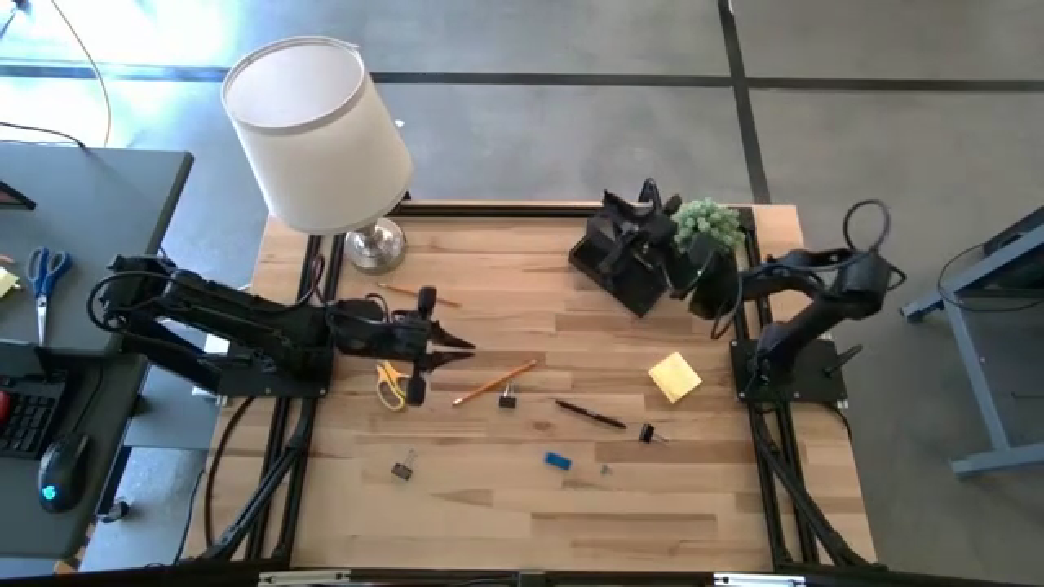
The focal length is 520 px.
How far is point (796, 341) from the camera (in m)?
0.85
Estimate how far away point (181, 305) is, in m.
0.70
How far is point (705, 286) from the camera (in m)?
0.86
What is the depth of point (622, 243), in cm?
90.3
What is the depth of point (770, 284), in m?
0.77
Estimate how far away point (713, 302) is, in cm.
87.0
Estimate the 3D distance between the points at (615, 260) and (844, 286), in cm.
32.9
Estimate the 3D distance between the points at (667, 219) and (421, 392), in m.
0.48
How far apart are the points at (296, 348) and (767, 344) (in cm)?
77.9
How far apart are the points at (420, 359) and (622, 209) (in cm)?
43.3
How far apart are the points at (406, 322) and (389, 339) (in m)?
0.05
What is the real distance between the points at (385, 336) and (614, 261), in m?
0.39
